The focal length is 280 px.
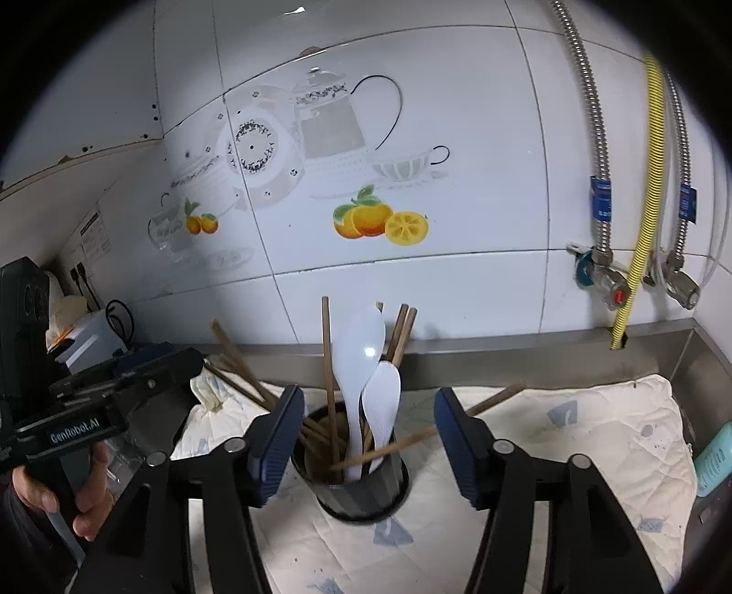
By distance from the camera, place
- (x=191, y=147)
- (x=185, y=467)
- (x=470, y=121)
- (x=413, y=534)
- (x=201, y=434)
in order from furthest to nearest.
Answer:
(x=201, y=434) → (x=191, y=147) → (x=413, y=534) → (x=470, y=121) → (x=185, y=467)

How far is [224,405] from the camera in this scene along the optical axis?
17.93 inches

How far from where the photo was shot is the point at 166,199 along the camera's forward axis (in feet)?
1.02

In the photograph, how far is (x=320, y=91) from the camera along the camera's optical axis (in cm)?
21.3

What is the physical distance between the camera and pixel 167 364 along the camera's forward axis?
0.13 metres

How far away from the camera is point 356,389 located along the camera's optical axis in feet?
0.85

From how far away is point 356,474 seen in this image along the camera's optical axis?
24.3cm

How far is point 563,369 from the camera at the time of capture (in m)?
0.29

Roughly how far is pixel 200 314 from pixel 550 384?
54.9cm

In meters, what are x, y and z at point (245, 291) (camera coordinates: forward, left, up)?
(0.370, 0.172, 0.034)

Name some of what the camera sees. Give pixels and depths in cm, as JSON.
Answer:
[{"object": "white quilted cloth", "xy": [573, 439], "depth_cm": 26.1}, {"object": "white rice paddle", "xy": [383, 398], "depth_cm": 22.3}, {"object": "dark utensil holder", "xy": [361, 488], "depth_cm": 21.0}, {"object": "white spoon", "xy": [359, 347], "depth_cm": 27.0}, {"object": "steel ledge", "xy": [502, 347], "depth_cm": 30.2}]

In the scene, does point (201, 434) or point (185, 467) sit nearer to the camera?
point (185, 467)

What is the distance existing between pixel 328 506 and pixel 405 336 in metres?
0.21

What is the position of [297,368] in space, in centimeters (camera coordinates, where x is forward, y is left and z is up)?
(38.7, 10.0, -7.6)

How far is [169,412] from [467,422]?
51.2 cm

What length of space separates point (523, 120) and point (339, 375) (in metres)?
0.32

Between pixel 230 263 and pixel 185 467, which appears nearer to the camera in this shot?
pixel 185 467

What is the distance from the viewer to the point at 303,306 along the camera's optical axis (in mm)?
361
